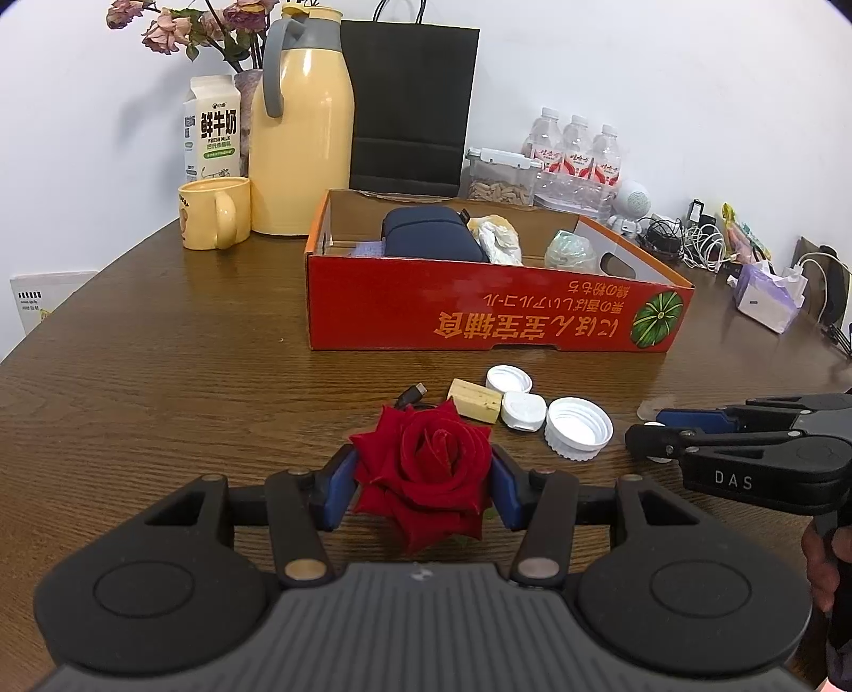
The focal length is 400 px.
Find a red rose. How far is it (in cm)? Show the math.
Location: (424, 464)
Edges: (356, 480), (487, 473)
Apparent size = sqrt((487 - 356)^2 + (480 - 473)^2) = 131 px
Real size ≈ 4.4 cm
Depth = focal length * real size / apparent size = 400 * 4.4 / 131 = 13.4 cm
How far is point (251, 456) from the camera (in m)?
0.187
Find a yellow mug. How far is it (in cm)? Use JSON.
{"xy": [214, 207], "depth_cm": 38.8}
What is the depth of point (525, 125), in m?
0.631
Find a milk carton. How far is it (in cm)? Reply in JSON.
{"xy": [211, 109], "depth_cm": 42.7}
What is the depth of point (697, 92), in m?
0.562
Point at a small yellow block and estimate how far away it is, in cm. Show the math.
Location: (477, 402)
Edges: (448, 393), (500, 409)
Apparent size = sqrt((500 - 448)^2 + (409 - 393)^2) = 54 px
Real size ≈ 3.1 cm
Depth = focal length * real size / apparent size = 400 * 3.1 / 54 = 23.0 cm
